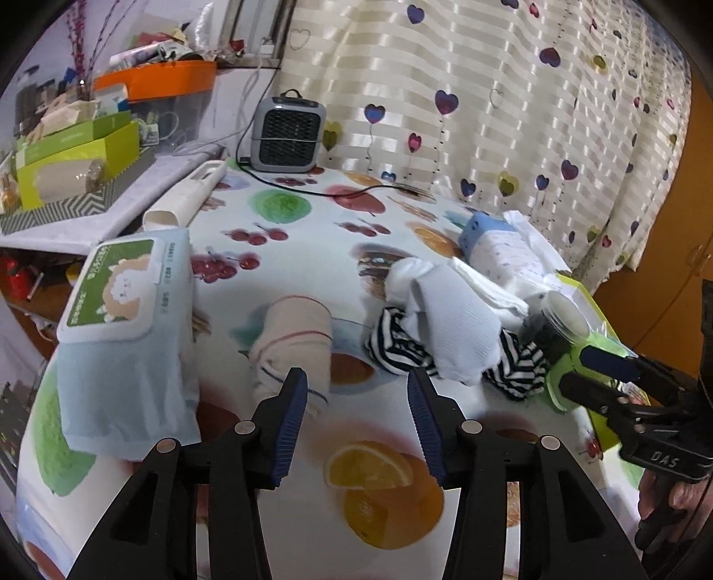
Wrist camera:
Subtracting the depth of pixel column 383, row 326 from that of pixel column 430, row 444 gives -4.6 inches.
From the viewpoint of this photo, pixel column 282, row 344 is 5.6 inches away.
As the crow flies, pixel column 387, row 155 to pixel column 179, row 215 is 19.2 inches.
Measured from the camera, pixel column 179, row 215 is 8.9 inches away.
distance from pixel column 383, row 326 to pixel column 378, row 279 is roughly 3.4 inches
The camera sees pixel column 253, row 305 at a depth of 8.3 inches.
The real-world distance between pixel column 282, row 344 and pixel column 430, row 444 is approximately 3.6 inches.
